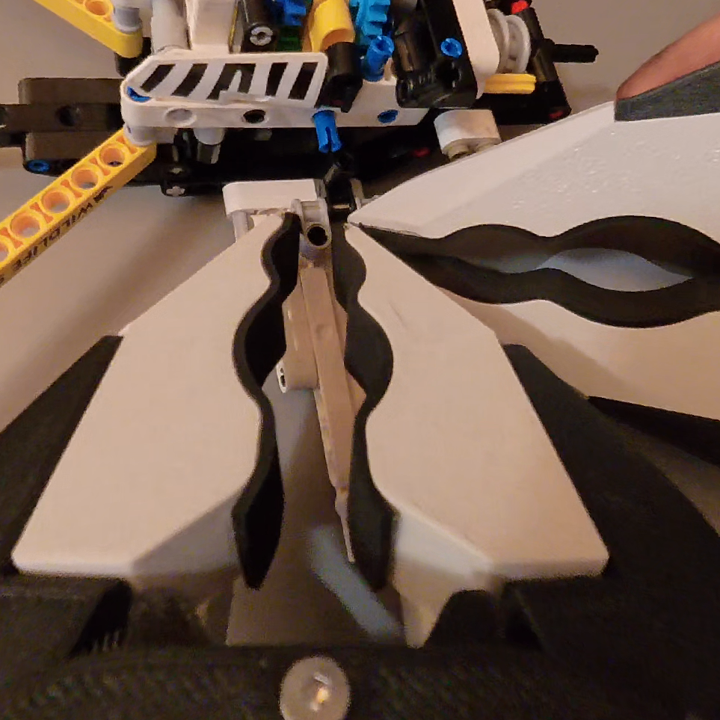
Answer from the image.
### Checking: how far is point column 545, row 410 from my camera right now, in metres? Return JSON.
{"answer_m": 0.086}

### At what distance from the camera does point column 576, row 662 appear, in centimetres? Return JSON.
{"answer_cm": 6.2}

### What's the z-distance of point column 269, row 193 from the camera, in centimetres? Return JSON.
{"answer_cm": 15.1}

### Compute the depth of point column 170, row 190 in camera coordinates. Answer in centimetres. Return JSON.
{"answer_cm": 14.9}

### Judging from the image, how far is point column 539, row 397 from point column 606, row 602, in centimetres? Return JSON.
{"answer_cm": 2.9}

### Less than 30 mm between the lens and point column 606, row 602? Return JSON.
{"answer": false}

